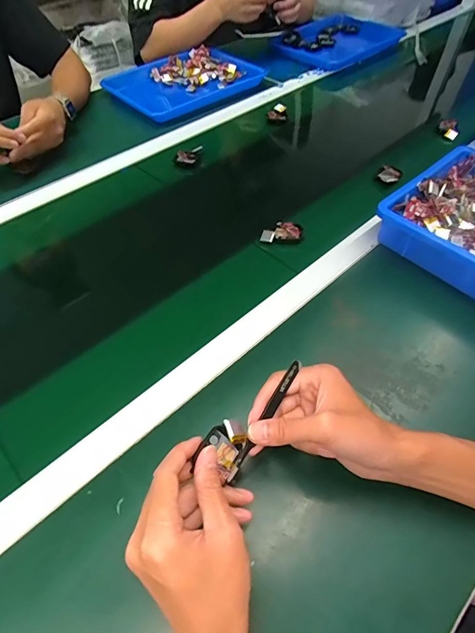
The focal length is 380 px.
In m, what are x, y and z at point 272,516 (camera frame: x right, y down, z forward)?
(0.032, 0.185, 0.354)

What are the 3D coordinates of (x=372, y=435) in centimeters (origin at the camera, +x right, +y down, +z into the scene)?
(11.1, 9.8, 31.4)

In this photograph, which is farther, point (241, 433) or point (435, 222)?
point (435, 222)

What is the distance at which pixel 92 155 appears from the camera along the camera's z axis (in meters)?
0.771

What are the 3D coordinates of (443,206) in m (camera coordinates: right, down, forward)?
(0.285, -0.151, 0.528)

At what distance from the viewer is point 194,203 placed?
1.195 metres

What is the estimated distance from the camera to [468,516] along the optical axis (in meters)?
0.349

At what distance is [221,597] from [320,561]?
0.125 m

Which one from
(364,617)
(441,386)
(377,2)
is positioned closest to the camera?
(364,617)

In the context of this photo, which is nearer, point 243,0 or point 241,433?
point 241,433

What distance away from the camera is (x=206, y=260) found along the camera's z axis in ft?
4.451

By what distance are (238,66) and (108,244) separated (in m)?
0.635

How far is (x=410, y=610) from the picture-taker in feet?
1.031

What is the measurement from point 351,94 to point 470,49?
61.8 cm

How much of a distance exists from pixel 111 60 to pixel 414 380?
2307mm

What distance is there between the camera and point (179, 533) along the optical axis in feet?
0.831

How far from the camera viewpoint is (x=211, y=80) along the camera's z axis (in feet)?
3.017

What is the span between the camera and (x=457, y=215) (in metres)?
0.530

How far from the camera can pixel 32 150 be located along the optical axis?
66.5cm

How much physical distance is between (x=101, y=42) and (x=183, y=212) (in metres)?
1.367

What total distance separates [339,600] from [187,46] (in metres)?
1.147

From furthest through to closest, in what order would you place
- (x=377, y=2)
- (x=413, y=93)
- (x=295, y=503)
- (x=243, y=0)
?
(x=413, y=93) > (x=377, y=2) > (x=243, y=0) > (x=295, y=503)

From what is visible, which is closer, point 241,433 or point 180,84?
point 241,433
